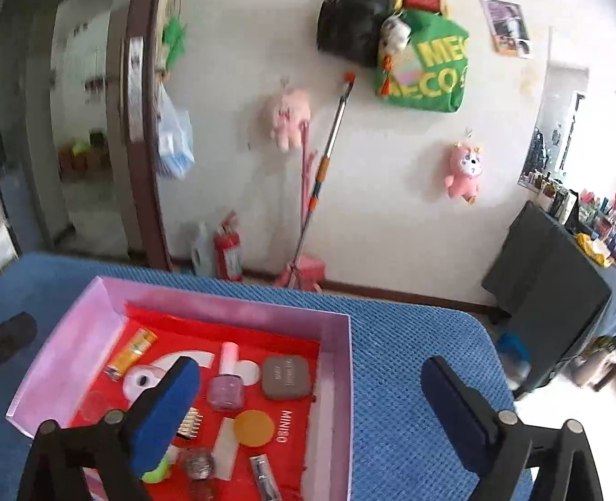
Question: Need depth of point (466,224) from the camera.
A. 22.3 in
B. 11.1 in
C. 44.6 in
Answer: C

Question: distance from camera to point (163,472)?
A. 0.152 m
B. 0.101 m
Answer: A

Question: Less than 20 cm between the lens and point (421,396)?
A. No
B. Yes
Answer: A

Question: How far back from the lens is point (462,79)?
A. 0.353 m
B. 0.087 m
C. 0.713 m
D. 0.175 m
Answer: C

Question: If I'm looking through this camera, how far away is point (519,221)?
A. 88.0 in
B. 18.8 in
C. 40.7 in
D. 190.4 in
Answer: C

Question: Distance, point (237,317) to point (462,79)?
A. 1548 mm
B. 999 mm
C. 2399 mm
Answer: B

